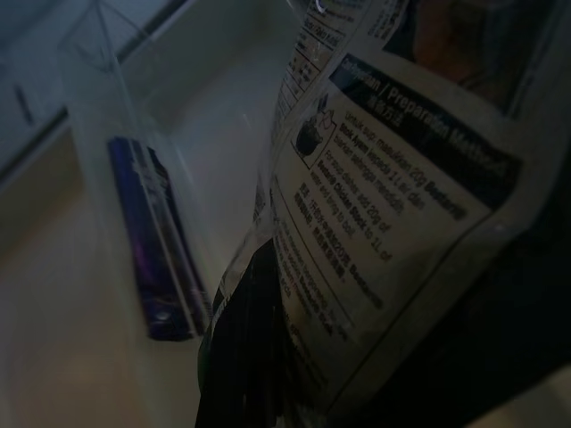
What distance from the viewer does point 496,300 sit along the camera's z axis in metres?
0.061

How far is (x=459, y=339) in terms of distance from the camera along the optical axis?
64 mm

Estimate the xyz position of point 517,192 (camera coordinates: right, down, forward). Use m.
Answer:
(0.038, -0.003, 0.061)

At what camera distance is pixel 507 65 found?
0.220 feet

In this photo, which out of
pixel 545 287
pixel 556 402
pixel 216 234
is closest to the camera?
pixel 545 287

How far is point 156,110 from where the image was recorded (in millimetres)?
297

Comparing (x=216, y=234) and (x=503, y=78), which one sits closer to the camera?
(x=503, y=78)

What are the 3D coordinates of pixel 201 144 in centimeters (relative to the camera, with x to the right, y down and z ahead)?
(-7.0, -5.4, 28.4)

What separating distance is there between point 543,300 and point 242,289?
0.170ft

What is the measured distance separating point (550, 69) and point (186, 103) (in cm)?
27.1

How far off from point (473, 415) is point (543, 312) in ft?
0.070

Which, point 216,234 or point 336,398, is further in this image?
point 216,234

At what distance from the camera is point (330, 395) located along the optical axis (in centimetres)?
6.2

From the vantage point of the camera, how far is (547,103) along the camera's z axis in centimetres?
6.1

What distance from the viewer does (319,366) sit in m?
0.063

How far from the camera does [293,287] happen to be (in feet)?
0.228

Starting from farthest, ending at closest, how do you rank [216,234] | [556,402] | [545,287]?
[216,234]
[556,402]
[545,287]

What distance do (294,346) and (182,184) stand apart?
0.775ft

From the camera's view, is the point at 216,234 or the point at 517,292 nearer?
the point at 517,292

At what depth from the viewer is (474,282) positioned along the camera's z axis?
6.4cm

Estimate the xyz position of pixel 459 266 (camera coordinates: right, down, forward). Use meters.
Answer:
(0.030, 0.010, 0.065)

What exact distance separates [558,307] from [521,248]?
1.0 centimetres
